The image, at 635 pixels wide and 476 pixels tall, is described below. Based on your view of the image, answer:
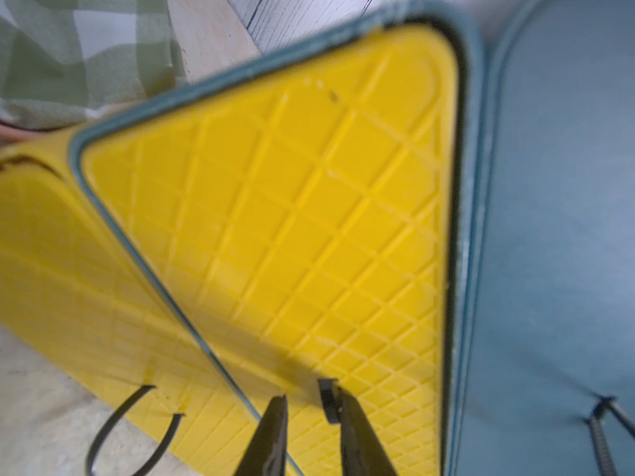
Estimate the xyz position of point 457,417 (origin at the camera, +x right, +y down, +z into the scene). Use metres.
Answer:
(0.048, 0.058, 0.092)

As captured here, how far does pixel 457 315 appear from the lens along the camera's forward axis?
6.7cm

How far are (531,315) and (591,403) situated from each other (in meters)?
0.046

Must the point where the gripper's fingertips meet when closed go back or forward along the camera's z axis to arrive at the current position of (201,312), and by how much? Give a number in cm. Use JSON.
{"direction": "back", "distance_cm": 1.8}

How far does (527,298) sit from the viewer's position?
62 millimetres

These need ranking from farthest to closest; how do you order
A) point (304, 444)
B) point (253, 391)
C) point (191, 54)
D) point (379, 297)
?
point (191, 54)
point (304, 444)
point (253, 391)
point (379, 297)

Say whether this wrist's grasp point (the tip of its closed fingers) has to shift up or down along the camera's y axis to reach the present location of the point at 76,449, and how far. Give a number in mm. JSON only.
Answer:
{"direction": "down", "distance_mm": 29}

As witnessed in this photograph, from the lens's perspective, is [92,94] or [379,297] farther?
[92,94]

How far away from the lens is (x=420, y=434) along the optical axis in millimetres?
101

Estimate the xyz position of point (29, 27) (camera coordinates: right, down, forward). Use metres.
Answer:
(-0.108, -0.074, 0.099)

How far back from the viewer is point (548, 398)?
0.081 m

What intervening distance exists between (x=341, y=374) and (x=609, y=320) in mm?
67

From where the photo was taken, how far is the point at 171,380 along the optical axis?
98 millimetres

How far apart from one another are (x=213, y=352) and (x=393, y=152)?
0.078 meters

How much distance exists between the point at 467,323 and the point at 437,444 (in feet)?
0.223

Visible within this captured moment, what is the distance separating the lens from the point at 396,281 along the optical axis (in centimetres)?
6.3

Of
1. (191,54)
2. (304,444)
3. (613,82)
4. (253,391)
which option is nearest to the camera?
(613,82)

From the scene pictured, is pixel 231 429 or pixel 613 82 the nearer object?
pixel 613 82

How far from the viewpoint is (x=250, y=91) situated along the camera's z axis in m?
0.045

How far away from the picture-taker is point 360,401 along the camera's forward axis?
0.304ft

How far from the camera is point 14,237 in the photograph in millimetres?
65

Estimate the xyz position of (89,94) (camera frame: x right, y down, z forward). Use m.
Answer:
(-0.095, -0.055, 0.109)

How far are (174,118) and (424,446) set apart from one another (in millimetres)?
135

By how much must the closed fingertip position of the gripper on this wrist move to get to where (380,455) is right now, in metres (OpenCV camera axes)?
(0.020, -0.005, -0.028)

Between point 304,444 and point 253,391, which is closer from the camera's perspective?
point 253,391

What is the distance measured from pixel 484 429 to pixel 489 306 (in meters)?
0.060

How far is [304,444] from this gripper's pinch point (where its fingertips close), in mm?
40
